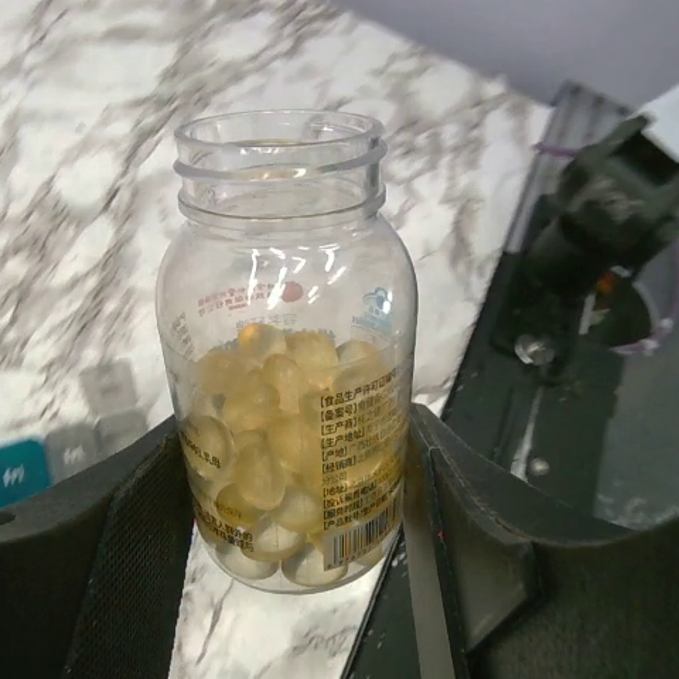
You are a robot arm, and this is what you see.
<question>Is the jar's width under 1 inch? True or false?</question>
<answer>False.</answer>
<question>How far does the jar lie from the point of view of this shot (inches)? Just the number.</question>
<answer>3.7</answer>
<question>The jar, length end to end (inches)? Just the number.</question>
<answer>3.8</answer>
